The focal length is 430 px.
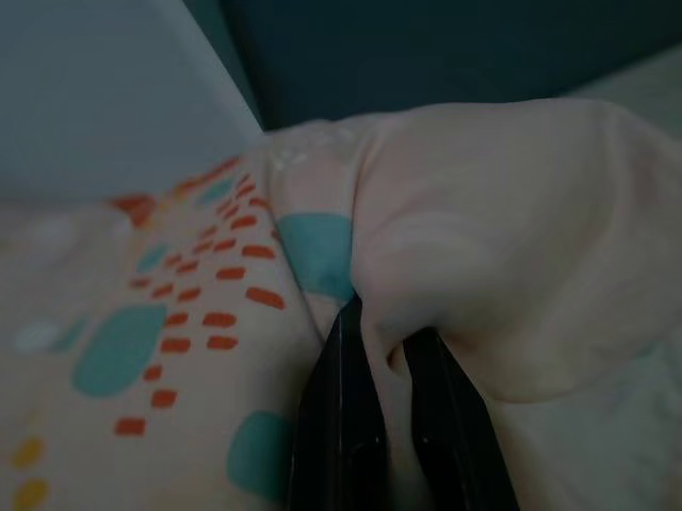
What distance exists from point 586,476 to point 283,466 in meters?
0.081

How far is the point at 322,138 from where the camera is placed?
0.442 feet

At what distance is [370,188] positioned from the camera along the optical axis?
115 millimetres

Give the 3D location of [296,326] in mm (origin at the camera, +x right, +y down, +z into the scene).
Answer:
(-8, 16, 90)

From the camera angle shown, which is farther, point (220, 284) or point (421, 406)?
point (220, 284)

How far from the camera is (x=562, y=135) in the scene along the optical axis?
0.122m

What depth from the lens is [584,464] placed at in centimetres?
10.7

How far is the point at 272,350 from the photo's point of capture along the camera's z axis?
84 mm

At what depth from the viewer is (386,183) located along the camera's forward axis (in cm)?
11.5

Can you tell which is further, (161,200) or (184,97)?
(184,97)

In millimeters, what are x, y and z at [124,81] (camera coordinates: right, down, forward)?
(-154, -122, 313)

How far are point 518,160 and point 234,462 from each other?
0.099 m

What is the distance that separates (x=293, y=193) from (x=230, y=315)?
41 mm

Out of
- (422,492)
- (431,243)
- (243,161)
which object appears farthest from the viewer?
(243,161)

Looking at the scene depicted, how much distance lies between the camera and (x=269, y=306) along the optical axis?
9.0 cm

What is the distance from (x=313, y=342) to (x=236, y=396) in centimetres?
2.2

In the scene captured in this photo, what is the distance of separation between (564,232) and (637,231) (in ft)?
0.102

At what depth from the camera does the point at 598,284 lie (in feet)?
0.394

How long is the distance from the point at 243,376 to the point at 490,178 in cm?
7.8

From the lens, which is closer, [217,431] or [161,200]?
[217,431]

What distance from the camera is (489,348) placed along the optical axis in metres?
0.102

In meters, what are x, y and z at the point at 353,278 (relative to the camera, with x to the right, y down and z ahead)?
(0.004, 0.007, 0.098)

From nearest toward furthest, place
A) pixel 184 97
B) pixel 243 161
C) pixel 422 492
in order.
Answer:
pixel 422 492, pixel 243 161, pixel 184 97
